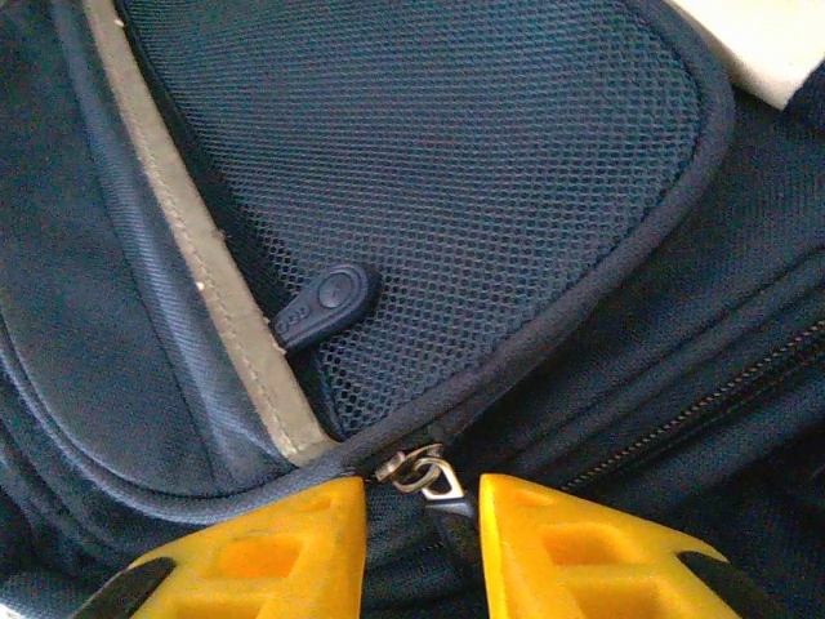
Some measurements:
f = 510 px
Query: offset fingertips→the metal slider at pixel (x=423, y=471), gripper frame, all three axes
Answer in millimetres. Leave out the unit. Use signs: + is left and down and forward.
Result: 0, -2, 6
